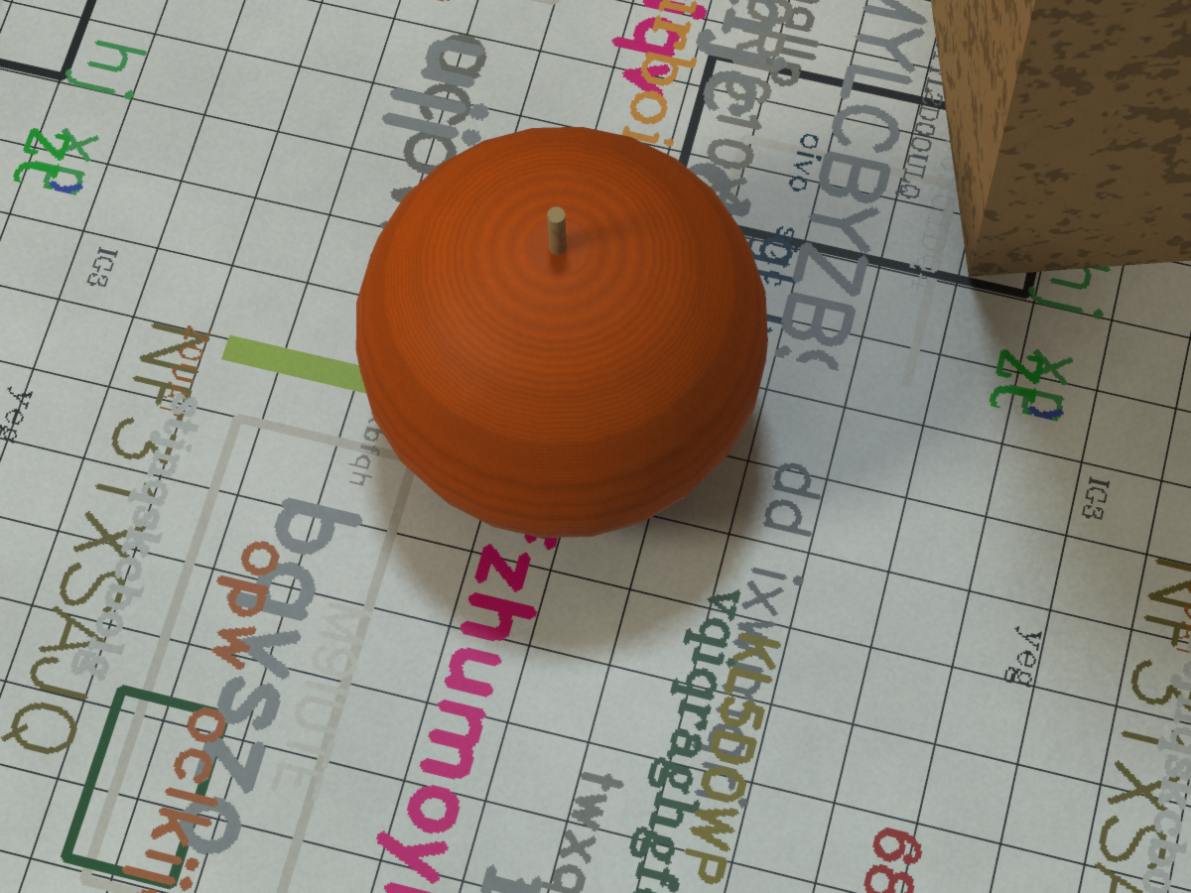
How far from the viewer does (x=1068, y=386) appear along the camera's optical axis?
47.5cm

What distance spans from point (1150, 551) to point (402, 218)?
0.129 m

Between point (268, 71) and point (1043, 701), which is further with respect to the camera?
point (268, 71)

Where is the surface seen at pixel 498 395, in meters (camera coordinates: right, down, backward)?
(-0.014, -0.007, -0.421)

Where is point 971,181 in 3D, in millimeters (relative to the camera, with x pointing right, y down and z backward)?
(60, -42, -473)

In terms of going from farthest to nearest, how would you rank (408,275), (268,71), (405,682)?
1. (268,71)
2. (405,682)
3. (408,275)

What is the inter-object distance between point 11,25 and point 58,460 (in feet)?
0.266

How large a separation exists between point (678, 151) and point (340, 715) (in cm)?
11.1

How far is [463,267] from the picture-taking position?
423 mm

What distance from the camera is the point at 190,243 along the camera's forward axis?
0.487 metres

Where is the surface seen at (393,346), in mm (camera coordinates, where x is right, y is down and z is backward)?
(-29, -14, -429)

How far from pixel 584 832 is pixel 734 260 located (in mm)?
90

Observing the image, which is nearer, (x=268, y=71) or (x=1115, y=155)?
(x=1115, y=155)

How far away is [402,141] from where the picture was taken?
49.4cm

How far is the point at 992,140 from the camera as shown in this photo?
1.473 ft

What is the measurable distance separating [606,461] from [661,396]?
12 mm

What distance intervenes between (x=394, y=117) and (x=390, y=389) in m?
0.079

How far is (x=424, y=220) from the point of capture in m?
0.431

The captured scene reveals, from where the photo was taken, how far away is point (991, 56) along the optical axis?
1.457 ft

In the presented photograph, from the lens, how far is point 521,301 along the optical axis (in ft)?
1.377

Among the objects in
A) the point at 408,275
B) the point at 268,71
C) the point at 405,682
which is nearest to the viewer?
the point at 408,275

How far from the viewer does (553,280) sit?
0.420m
